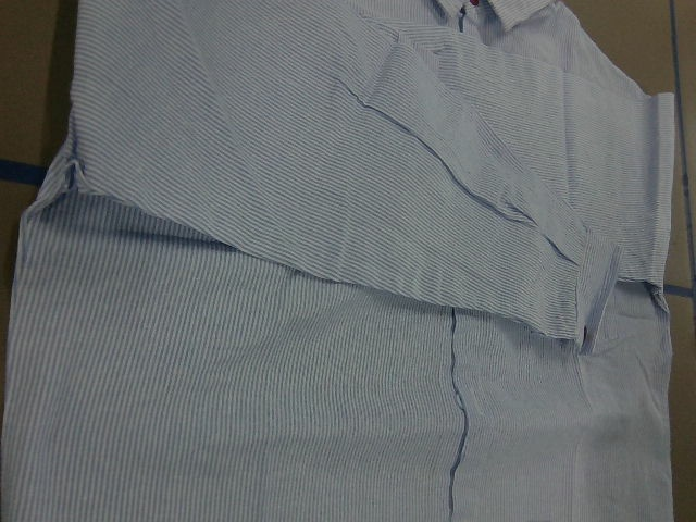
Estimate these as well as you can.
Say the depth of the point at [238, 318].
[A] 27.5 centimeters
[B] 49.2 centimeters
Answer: [A] 27.5 centimeters
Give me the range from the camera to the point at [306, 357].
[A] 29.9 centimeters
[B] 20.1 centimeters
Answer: [A] 29.9 centimeters
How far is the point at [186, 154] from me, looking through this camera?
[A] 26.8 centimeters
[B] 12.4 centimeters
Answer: [A] 26.8 centimeters
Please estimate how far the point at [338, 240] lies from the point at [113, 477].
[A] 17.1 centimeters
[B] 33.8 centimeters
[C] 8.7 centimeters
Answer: [A] 17.1 centimeters
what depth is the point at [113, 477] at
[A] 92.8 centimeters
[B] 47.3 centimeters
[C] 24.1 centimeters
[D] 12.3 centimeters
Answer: [C] 24.1 centimeters
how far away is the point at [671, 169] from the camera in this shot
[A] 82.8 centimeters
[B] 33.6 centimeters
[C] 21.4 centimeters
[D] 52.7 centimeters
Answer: [D] 52.7 centimeters
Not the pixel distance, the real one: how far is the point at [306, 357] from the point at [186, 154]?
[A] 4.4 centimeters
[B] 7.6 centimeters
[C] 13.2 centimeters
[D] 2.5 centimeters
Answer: [C] 13.2 centimeters
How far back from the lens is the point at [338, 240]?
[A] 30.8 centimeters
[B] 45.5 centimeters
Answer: [A] 30.8 centimeters
